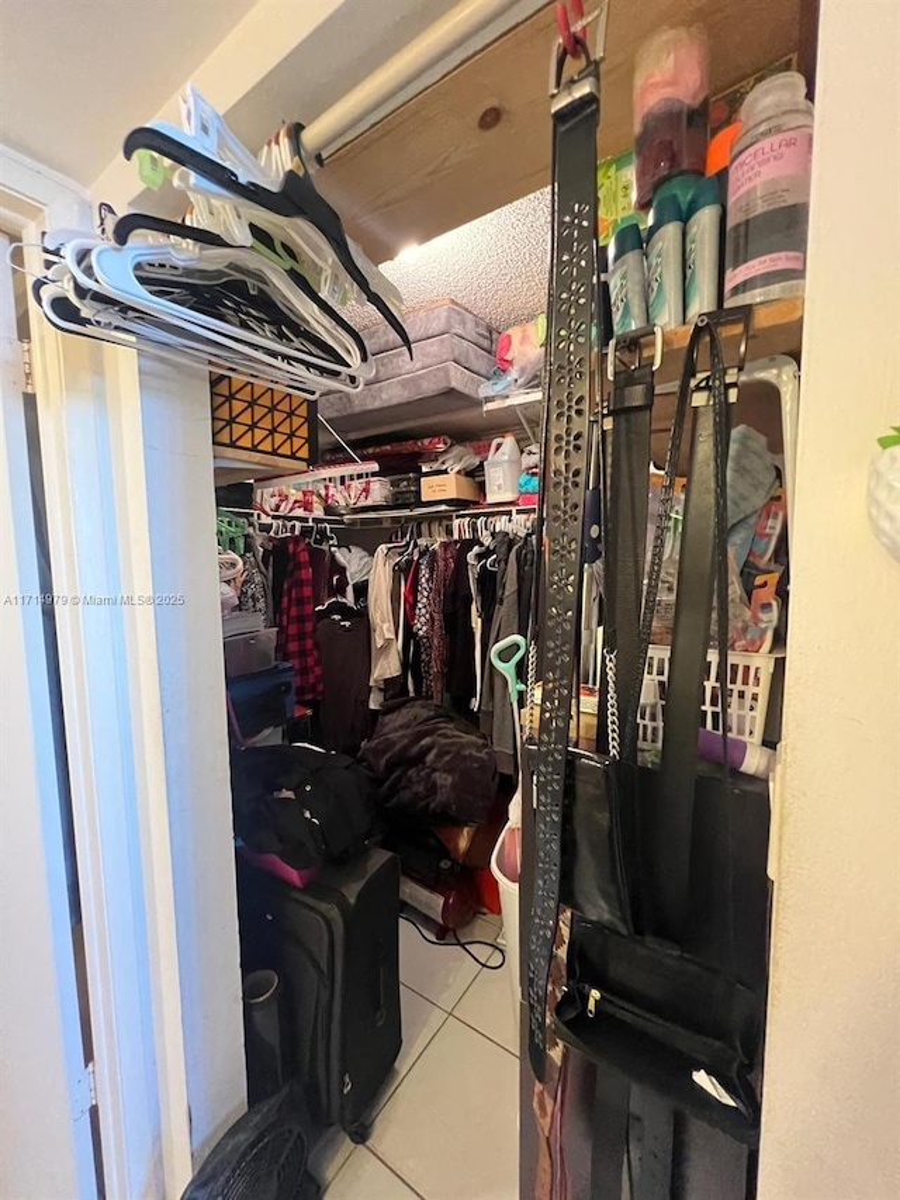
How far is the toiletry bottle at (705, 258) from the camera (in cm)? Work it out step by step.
Endpoints: (704, 176), (699, 316)
Physical size ≈ 14.4 cm
Size in the image = sqrt((704 - 699)^2 + (316 - 176)^2) = 140 px
Focal length ≈ 490 px
Depth = focal length * physical size / size in the image = 490 * 14.4 / 140 = 50.4 cm
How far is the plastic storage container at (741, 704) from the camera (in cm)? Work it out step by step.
Endpoints: (640, 697), (769, 697)
Physical size ≈ 14.9 cm
Size in the image = 769 - 640 = 129 px
Depth = focal length * physical size / size in the image = 490 * 14.9 / 129 = 56.6 cm
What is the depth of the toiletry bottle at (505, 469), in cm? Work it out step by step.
Endpoints: (502, 436), (502, 503)
Physical size ≈ 29.8 cm
Size in the image = 503 - 436 = 67 px
Depth = focal length * physical size / size in the image = 490 * 29.8 / 67 = 217.9 cm
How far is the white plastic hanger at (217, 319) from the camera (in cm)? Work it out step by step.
Endpoints: (66, 265), (367, 352)
Physical size ≈ 38.2 cm
Size in the image = sqrt((367 - 66)^2 + (352 - 265)^2) = 313 px
Depth = focal length * physical size / size in the image = 490 * 38.2 / 313 = 59.8 cm
